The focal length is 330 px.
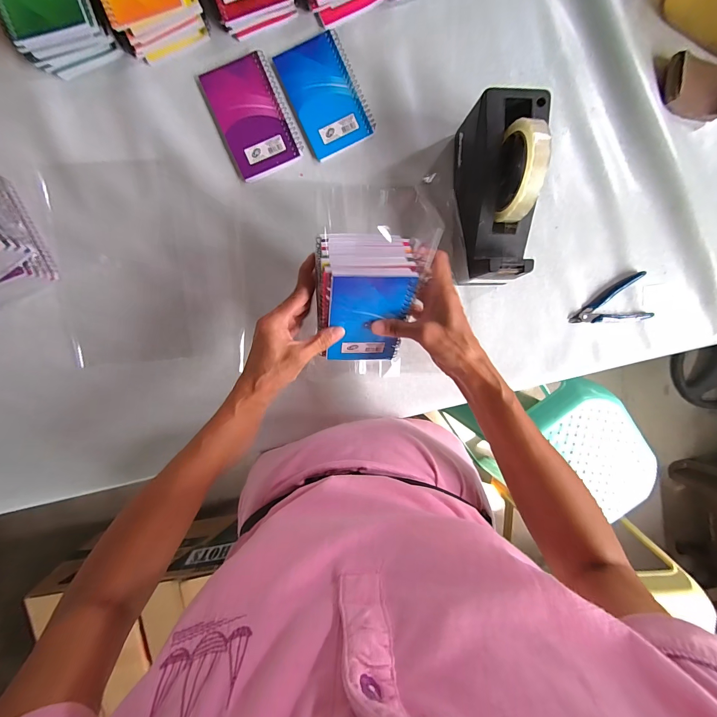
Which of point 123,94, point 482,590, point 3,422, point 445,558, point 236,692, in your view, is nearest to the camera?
point 236,692

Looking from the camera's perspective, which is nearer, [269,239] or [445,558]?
[445,558]

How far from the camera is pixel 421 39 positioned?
0.43 metres

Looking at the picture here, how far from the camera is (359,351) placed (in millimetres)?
388

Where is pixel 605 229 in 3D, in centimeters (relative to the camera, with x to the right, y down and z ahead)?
(35.9, -18.8, 47.9)

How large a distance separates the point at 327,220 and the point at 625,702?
0.48 m

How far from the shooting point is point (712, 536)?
1474 mm

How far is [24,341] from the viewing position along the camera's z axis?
0.43 metres

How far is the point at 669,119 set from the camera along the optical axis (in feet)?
1.51

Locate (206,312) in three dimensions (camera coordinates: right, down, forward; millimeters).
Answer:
(-205, -62, 444)

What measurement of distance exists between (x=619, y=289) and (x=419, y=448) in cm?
38.9

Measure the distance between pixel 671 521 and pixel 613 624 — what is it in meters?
2.10

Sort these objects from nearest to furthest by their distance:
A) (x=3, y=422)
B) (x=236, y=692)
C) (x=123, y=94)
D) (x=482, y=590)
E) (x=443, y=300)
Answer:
(x=236, y=692) < (x=482, y=590) < (x=443, y=300) < (x=123, y=94) < (x=3, y=422)

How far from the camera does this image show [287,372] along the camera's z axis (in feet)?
1.07

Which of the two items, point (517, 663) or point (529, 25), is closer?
point (517, 663)

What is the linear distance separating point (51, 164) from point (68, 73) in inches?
4.51

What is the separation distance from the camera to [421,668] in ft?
0.48

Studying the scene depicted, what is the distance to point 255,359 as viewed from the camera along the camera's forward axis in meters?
0.33

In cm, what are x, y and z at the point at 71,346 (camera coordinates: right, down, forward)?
(-37.8, -1.6, 43.5)

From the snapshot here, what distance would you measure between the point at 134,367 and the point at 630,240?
28.71 inches

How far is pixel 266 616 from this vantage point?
0.17 m

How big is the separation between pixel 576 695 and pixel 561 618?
32mm

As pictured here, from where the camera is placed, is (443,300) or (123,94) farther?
(123,94)
